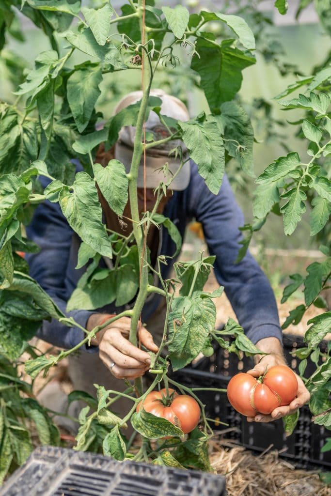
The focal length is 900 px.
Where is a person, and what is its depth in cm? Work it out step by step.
Location: (181, 211)
Endpoints: (116, 107), (250, 419)
Apparent size = √((250 − 116)² + (419 − 107)²) = 340 px
Physical size ≈ 77.8 cm
Distance from the camera = focal length × physical size / apparent size = 900 × 77.8 / 340 = 205.9 cm
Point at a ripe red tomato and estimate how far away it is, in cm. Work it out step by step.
Location: (262, 391)
Endpoints: (228, 399), (297, 381)
Apparent size = √((297 − 228)² + (399 − 381)²) = 71 px
Physical size ≈ 13.3 cm
Distance from the camera = focal length × physical size / apparent size = 900 × 13.3 / 71 = 168.6 cm
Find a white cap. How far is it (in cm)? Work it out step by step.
Location: (159, 150)
Endpoints: (141, 91), (171, 188)
Apparent size = √((171 − 141)² + (188 − 91)²) = 102 px
Physical size ≈ 22.0 cm
Distance from the camera = focal length × physical size / apparent size = 900 × 22.0 / 102 = 194.1 cm
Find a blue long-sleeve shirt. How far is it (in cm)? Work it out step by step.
Location: (181, 213)
Endpoints: (28, 261), (254, 261)
Apparent size = 254 − 28 = 226 px
Physical size ≈ 53.3 cm
Distance from the camera = focal length × physical size / apparent size = 900 × 53.3 / 226 = 212.3 cm
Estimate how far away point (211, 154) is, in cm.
161.9
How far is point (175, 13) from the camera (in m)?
1.566
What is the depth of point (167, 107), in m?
1.983
